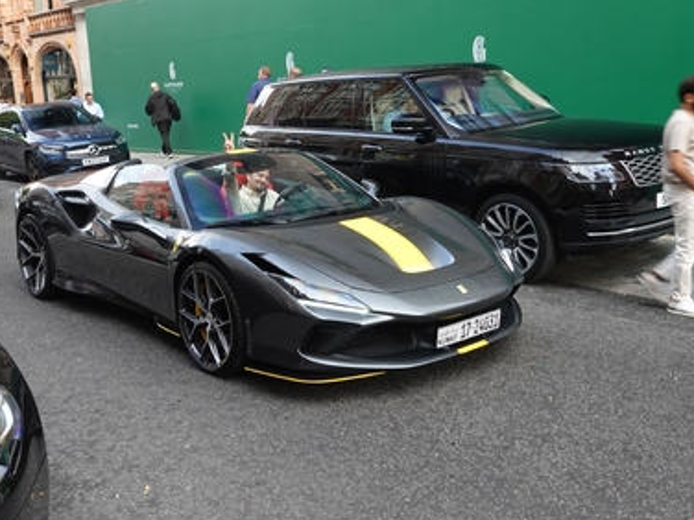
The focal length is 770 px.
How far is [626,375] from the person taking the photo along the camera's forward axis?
4523 millimetres

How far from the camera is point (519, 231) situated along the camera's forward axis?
6663mm

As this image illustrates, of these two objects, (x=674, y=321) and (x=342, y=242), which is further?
(x=674, y=321)

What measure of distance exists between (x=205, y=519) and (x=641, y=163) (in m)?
4.78

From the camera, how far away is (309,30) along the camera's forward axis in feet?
50.5

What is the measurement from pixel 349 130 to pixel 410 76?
862mm

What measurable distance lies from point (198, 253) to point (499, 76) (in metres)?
4.51

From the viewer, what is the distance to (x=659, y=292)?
5.84 meters

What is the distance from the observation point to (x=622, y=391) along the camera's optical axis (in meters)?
4.29

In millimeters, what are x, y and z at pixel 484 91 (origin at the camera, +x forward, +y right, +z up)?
(7555, 1337, 1651)

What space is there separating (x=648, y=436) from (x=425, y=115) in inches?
163

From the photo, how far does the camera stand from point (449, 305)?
413cm

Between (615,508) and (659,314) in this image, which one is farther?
(659,314)

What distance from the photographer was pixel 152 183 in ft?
17.5

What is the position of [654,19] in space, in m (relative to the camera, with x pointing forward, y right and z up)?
(10.32, 4.05, 3.19)

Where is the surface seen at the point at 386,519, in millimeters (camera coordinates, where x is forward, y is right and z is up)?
(3105, 156, -1038)

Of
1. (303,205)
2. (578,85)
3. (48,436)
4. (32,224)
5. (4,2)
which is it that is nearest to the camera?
(48,436)

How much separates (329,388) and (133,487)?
4.45 feet

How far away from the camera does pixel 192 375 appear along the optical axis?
4.67m

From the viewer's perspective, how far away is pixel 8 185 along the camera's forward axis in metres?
15.3

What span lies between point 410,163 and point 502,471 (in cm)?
424

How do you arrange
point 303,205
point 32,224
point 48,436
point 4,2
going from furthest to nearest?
1. point 4,2
2. point 32,224
3. point 303,205
4. point 48,436

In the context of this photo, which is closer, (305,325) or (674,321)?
(305,325)
